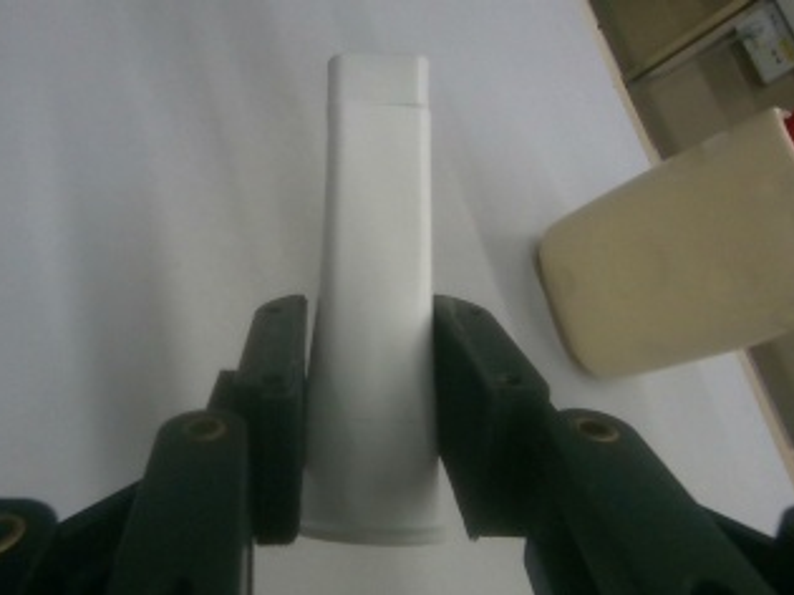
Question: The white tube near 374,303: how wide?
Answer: About 1.7 centimeters.

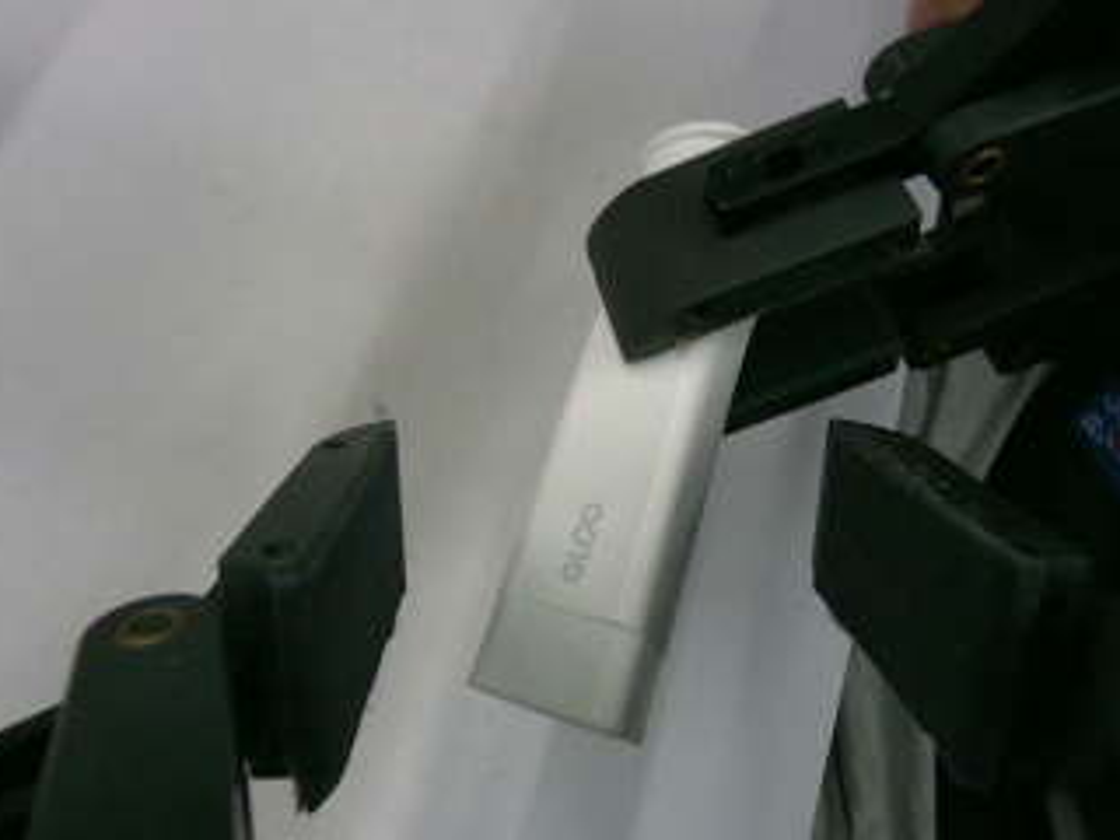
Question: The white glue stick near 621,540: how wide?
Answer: About 2.0 centimeters.

